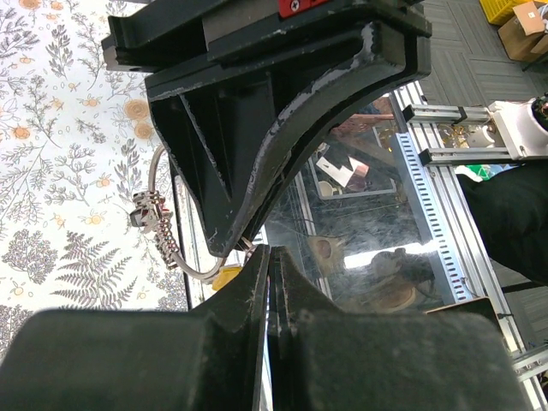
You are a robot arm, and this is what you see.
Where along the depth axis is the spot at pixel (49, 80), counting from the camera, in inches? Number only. 20.1
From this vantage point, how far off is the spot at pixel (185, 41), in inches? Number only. 4.5
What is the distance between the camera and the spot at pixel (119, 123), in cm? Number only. 52.3
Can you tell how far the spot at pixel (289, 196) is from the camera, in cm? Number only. 57.6
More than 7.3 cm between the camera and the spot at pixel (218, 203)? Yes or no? yes
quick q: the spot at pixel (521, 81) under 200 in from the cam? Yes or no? yes
